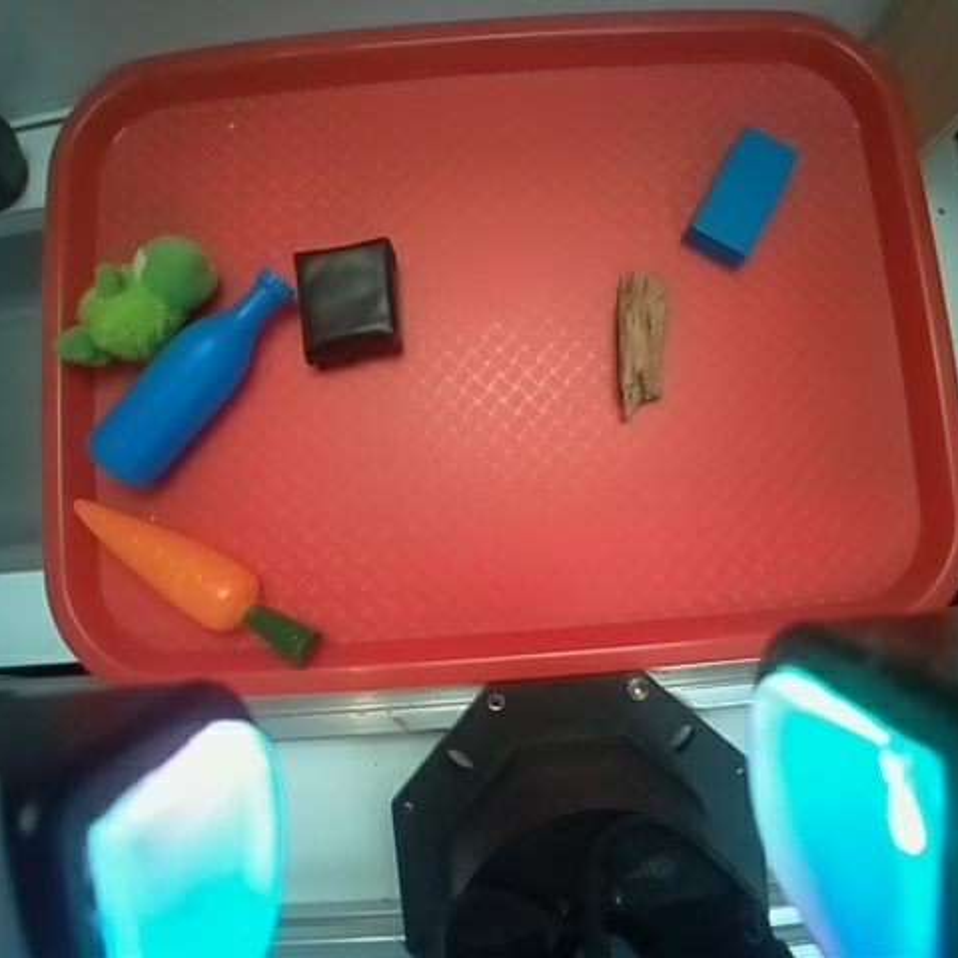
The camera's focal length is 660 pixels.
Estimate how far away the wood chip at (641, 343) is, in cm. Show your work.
Real size ~ 6.4 cm
Edges: (641, 272), (641, 404)
Size in pixels = 404 - 272 = 132 px
Distance from the camera = focal length * real size / size in pixels = 660 * 6.4 / 132 = 32.0 cm
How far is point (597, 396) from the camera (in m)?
0.315
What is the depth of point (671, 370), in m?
0.317
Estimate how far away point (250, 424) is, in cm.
31.1
